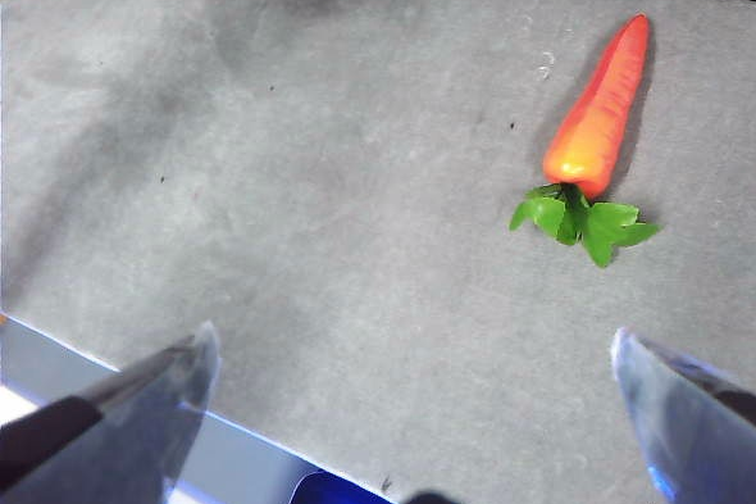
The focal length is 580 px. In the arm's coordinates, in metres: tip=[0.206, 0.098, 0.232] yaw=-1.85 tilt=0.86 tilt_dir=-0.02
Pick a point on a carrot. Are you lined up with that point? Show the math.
Carrot: at (582, 154)
Spot straight below the gripper: (530, 446)
Error right in the picture ~ 0.048 m
Error up in the picture ~ 0.156 m
Picture right, in the arm's axes = (cos(yaw), sin(yaw)) = (cos(-1.85), sin(-1.85)) = (-0.276, -0.961)
Picture up, in the arm's axes = (-sin(yaw), cos(yaw)) = (0.961, -0.276)
Move = error right * picture right + error up * picture up = 0.048 * (-0.276, -0.961) + 0.156 * (0.961, -0.276) = (0.137, -0.089) m
Goal = tip + move = (0.206, 0.098) + (0.137, -0.089) = (0.343, 0.009) m
Distance to move = sqrt(0.137**2 + (-0.089)**2) = 0.163 m
Lined up (within 0.02 m)? 0.163 >= 0.02, so no
